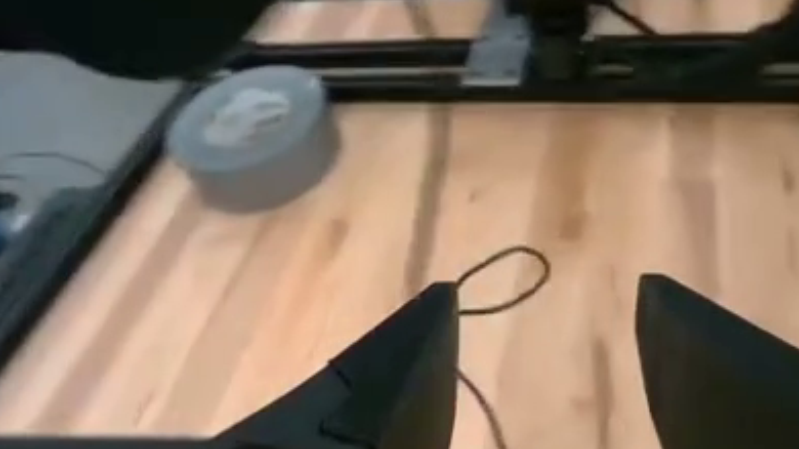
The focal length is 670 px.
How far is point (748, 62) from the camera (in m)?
0.52
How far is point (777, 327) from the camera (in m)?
0.40
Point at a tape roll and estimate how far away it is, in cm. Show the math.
Position in the image: (250, 132)
Edge pixels: (190, 173), (329, 104)
Size in the image = sqrt((329 - 190)^2 + (173 - 104)^2) = 155 px
Actual size: about 12.3 cm
Distance = focal length * actual size / size in the image = 670 * 12.3 / 155 = 53.2 cm
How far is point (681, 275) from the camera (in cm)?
44.0
